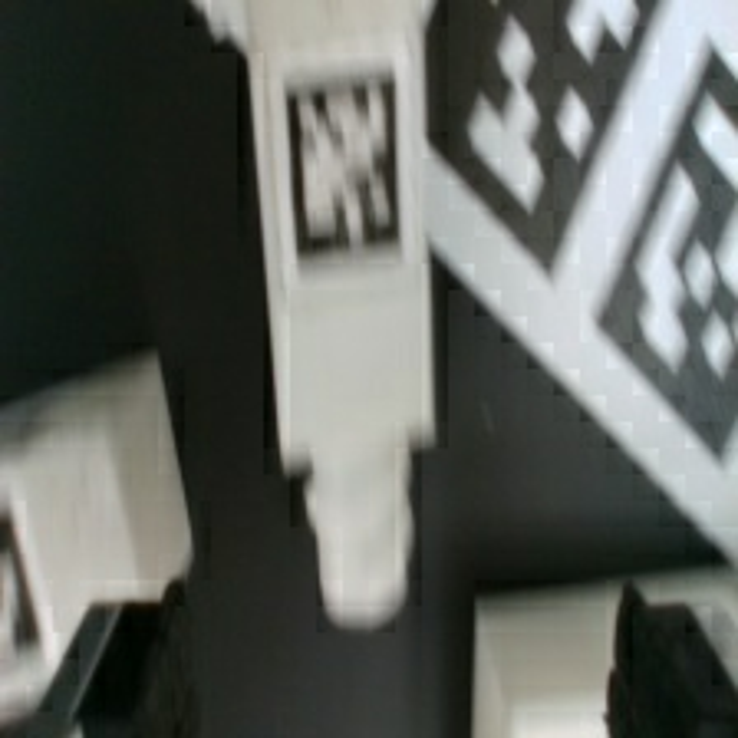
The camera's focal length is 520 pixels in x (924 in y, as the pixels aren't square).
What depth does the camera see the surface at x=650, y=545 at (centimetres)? 14.5cm from the camera.
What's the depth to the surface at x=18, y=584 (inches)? About 3.9in.
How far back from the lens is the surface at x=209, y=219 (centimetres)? Depth: 12.3cm.
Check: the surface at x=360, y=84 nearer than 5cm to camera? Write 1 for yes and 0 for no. 0
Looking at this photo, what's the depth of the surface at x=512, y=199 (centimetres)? Maybe 12.9cm.
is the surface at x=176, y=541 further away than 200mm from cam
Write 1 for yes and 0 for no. 0
